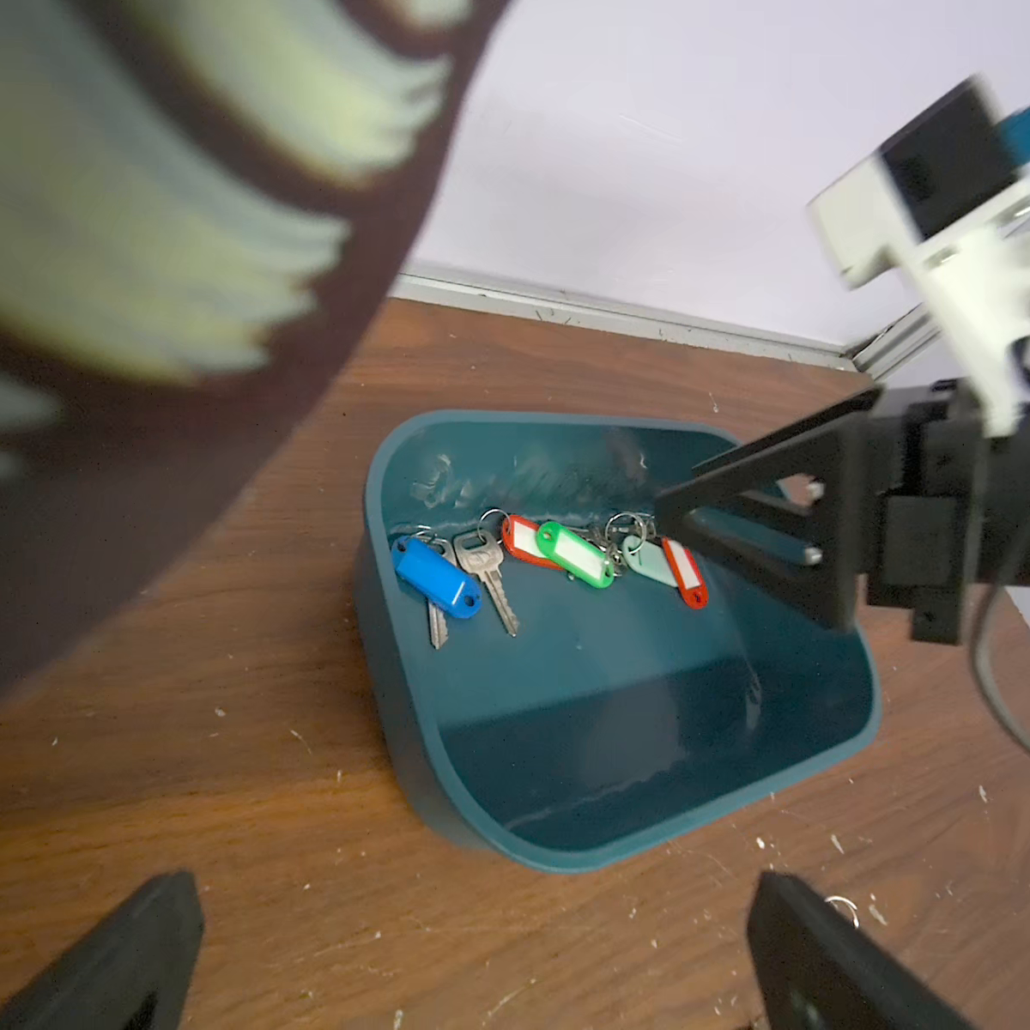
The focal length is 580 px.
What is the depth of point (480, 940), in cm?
21.9
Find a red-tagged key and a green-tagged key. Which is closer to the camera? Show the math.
Red-tagged key: at (693, 577), depth: about 35.1 cm
Green-tagged key: at (561, 545), depth: about 30.5 cm
Compare the depths: 30.5 < 35.1
Closer: green-tagged key
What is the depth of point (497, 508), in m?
0.302
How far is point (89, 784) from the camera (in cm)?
18.8
